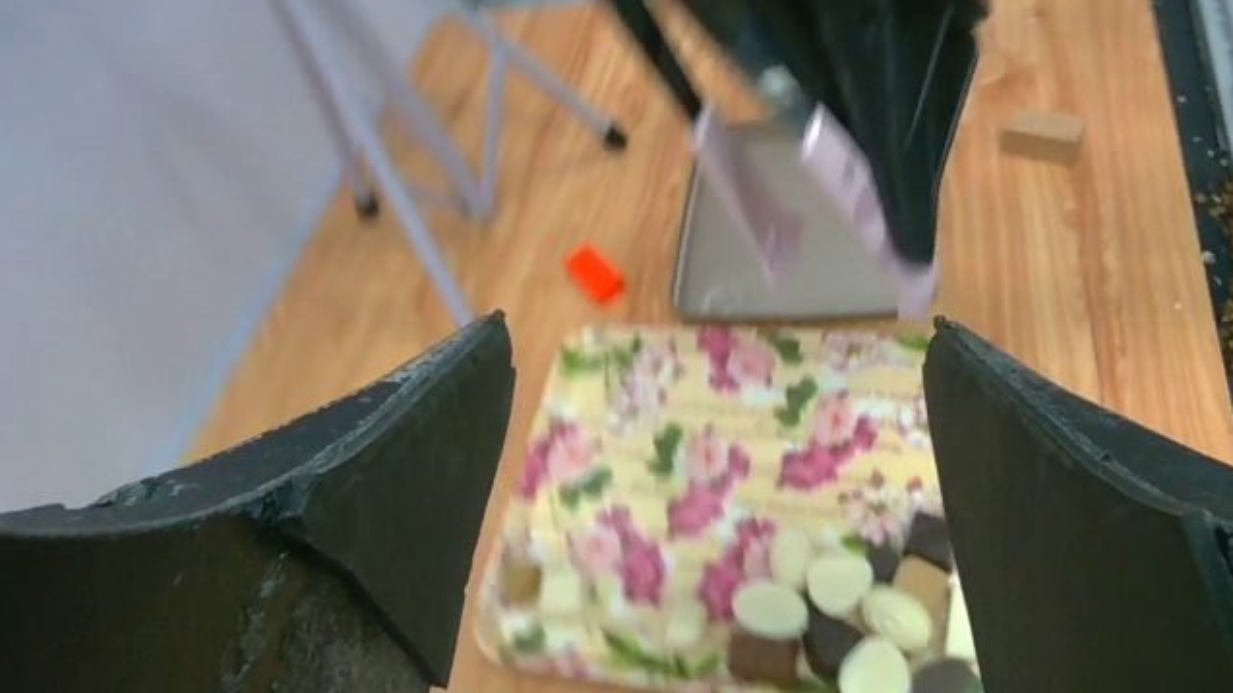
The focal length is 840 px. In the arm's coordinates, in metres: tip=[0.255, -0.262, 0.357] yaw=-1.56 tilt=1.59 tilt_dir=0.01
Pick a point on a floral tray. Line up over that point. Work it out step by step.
Floral tray: at (719, 436)
Where the gripper would land: below the image
Gap right in the image: about -0.089 m
Gap up in the image: about 0.157 m
Image right, in the arm's axes = (cos(yaw), sin(yaw)) = (cos(-1.56), sin(-1.56)) = (0.011, -1.000)
Image up, in the arm's axes = (-sin(yaw), cos(yaw)) = (1.000, 0.011)
Move = gap right * image right + gap up * image up = -0.089 * (0.011, -1.000) + 0.157 * (1.000, 0.011) = (0.156, 0.091) m
New position = tip + move = (0.255, -0.262) + (0.156, 0.091) = (0.411, -0.171) m
Length of the move = sqrt(0.156^2 + 0.091^2) = 0.181 m
Lined up already (within 0.02 m)? 0.181 >= 0.02, so no
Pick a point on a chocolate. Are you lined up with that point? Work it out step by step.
Chocolate: at (924, 542)
Where the gripper would land: below the image
Gap right in the image: about 0.026 m
Gap up in the image: about 0.078 m
Image right, in the arm's axes = (cos(yaw), sin(yaw)) = (cos(-1.56), sin(-1.56)) = (0.011, -1.000)
Image up, in the arm's axes = (-sin(yaw), cos(yaw)) = (1.000, 0.011)
Move = gap right * image right + gap up * image up = 0.026 * (0.011, -1.000) + 0.078 * (1.000, 0.011) = (0.078, -0.025) m
New position = tip + move = (0.255, -0.262) + (0.078, -0.025) = (0.333, -0.287) m
Length of the move = sqrt(0.078^2 + (-0.025)^2) = 0.082 m
Lined up (within 0.02 m)? 0.082 >= 0.02, so no
